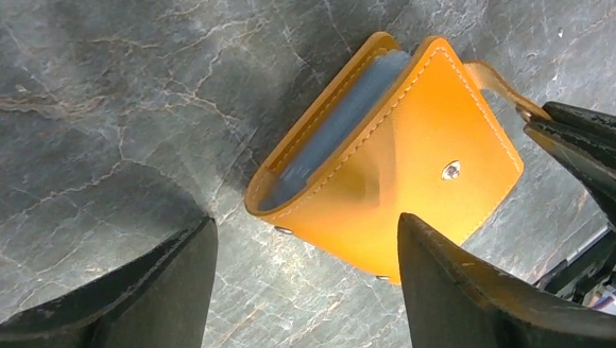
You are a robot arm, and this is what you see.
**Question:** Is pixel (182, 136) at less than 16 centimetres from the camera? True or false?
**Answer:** true

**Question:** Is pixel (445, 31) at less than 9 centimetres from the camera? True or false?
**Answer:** false

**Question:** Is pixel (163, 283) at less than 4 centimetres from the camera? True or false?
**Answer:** false

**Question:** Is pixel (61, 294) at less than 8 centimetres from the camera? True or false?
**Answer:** false

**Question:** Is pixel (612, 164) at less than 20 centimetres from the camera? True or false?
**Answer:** true

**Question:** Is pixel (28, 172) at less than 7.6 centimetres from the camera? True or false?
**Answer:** false

